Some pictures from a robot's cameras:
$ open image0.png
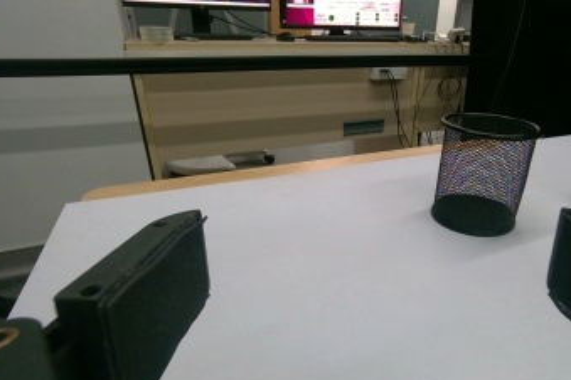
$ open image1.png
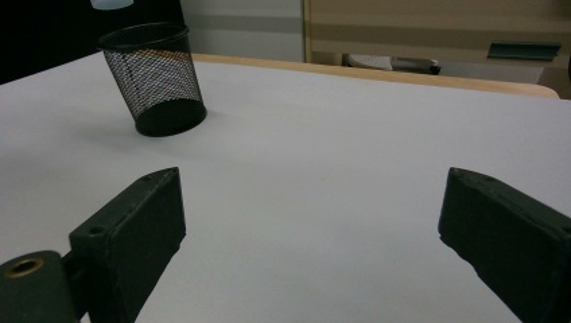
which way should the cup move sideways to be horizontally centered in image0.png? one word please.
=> Left.
